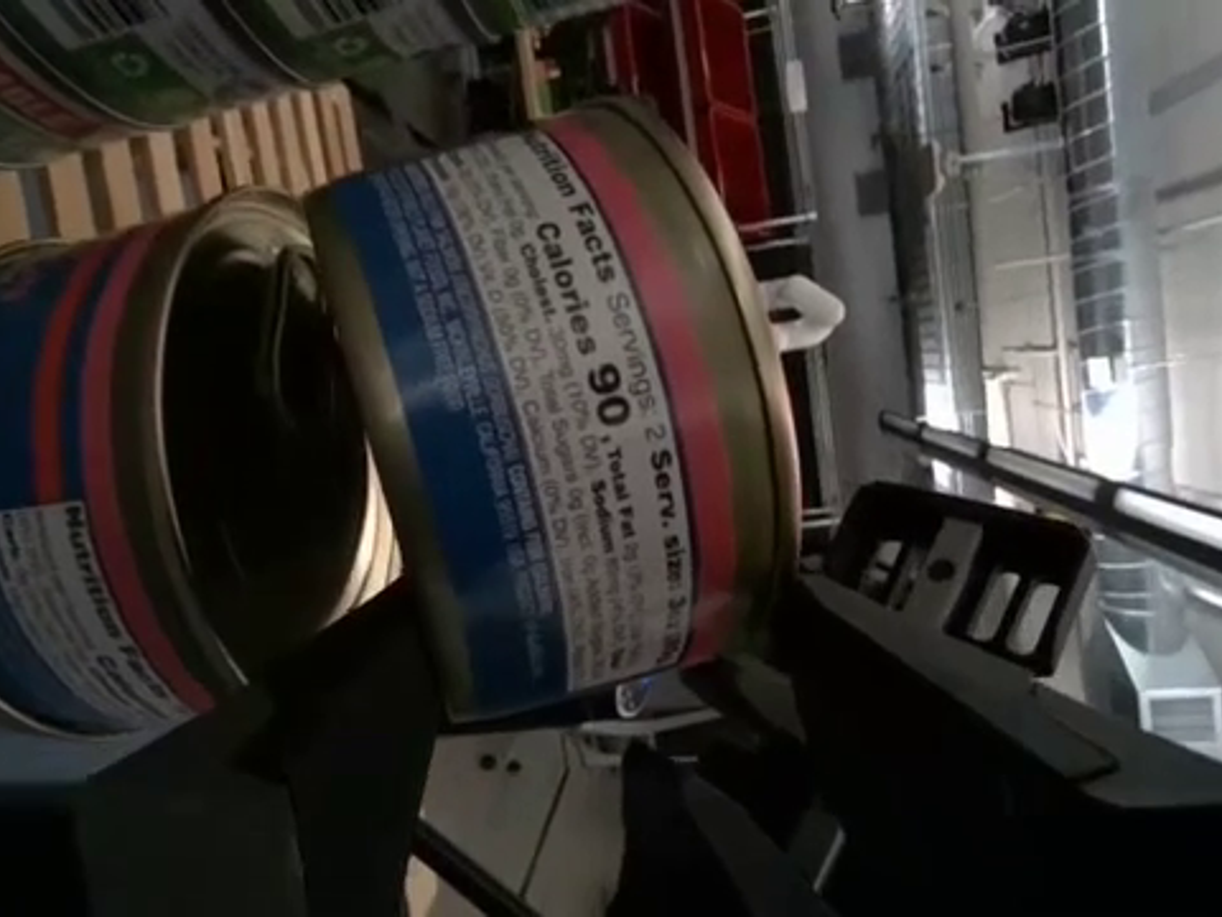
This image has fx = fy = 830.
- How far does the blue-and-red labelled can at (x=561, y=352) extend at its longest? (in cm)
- 7.0 cm.
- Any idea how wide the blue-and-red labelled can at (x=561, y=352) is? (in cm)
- 4.6 cm.
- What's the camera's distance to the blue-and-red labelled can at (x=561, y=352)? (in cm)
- 9.1 cm.
